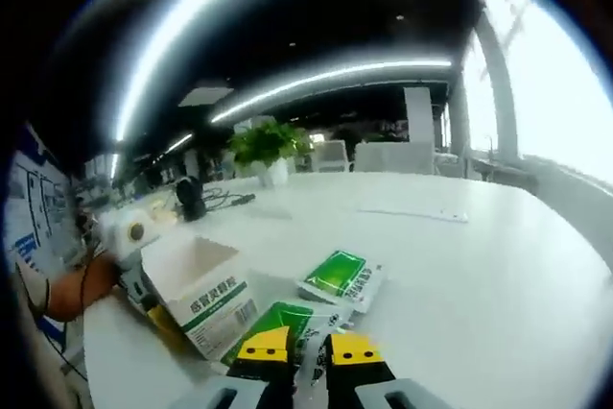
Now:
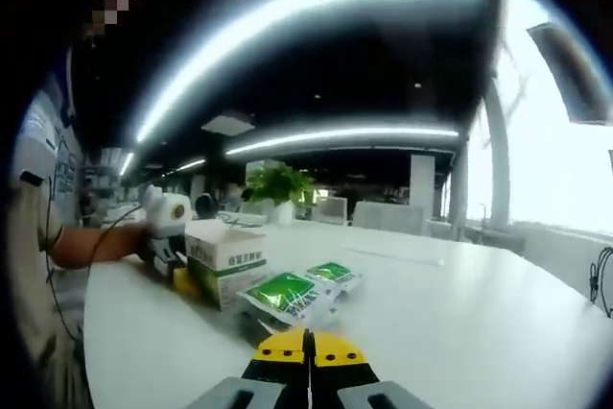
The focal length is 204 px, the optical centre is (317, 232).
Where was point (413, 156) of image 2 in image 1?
[407, 89]
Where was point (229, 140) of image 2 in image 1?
[211, 108]
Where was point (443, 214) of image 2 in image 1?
[445, 144]
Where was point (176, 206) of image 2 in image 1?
[131, 228]
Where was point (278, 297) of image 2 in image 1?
hidden
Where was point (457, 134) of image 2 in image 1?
[449, 64]
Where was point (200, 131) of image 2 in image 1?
[177, 109]
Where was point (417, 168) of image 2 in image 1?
[412, 100]
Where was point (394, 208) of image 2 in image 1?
[396, 146]
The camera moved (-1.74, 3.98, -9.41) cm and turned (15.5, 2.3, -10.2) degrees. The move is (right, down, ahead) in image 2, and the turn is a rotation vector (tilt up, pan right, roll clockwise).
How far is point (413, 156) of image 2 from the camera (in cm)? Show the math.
Match in image 1: (407, 89)
Lens distortion: too large to triangulate
Depth ~ 402.0 cm
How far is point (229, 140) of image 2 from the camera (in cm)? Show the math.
Match in image 1: (211, 108)
Lens distortion: too large to triangulate
Depth ~ 406.3 cm
